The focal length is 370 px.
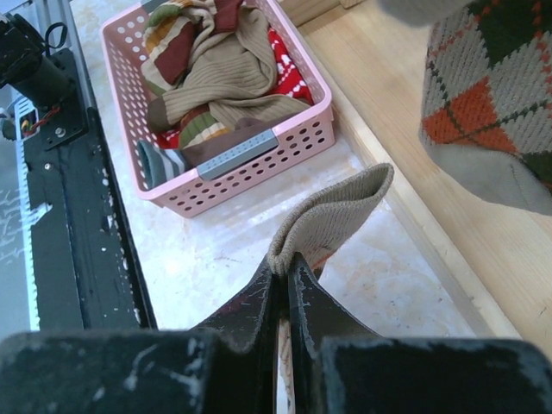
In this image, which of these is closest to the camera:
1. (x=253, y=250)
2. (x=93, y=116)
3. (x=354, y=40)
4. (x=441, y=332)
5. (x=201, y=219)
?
(x=441, y=332)

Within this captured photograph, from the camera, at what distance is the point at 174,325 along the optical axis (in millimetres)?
387

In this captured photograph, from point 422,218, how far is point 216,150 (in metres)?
0.22

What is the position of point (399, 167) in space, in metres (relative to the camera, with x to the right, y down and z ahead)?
(0.129, -0.041, 0.382)

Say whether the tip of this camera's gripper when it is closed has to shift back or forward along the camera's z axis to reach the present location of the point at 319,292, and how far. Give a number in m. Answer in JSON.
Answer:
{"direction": "back", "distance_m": 0.048}

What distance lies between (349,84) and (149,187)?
258 millimetres

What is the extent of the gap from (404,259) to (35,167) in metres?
0.51

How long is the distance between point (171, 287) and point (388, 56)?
0.37m

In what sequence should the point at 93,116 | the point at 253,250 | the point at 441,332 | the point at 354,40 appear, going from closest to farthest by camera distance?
the point at 441,332
the point at 253,250
the point at 354,40
the point at 93,116

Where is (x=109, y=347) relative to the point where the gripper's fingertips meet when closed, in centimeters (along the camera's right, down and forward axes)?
(-1.9, -0.9, -11.6)

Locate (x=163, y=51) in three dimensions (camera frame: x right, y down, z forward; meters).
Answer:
(-0.140, -0.195, 0.474)

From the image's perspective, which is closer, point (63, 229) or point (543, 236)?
point (543, 236)

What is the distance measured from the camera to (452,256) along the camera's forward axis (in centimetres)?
30.1

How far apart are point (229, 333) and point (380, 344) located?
48 millimetres

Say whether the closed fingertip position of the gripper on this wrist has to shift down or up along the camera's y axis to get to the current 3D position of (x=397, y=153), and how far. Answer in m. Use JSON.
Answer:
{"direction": "up", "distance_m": 0.078}

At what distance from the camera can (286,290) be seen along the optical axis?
0.11 m

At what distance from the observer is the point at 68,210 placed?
1.608ft

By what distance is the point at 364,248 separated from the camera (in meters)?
0.36

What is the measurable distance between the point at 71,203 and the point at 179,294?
0.695 ft

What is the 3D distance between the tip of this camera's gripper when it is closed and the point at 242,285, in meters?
0.24

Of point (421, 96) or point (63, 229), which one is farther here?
point (63, 229)

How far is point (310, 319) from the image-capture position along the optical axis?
82 mm

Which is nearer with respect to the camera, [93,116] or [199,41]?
[199,41]

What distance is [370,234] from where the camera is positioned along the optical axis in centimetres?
36.4

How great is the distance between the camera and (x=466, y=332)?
0.30 meters

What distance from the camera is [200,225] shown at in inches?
16.78

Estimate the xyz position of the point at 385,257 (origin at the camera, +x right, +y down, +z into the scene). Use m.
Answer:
(0.104, 0.048, 0.350)
